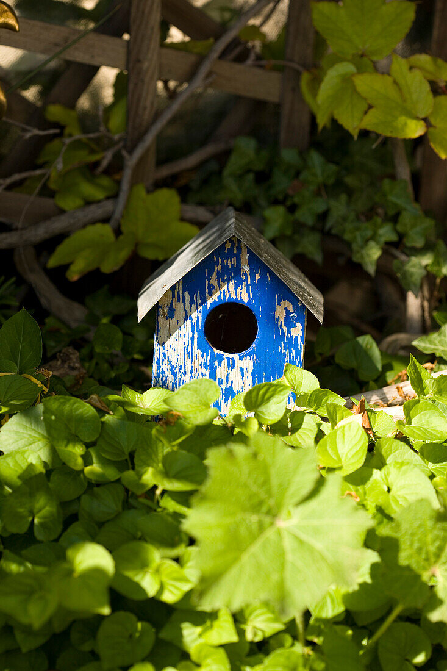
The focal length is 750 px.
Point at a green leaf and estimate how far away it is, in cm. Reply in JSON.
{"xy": [272, 529], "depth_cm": 47.4}
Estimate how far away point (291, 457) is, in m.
0.490
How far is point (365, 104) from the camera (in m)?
0.899
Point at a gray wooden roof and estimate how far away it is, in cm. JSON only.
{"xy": [211, 243], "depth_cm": 67.8}
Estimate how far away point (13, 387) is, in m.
0.609
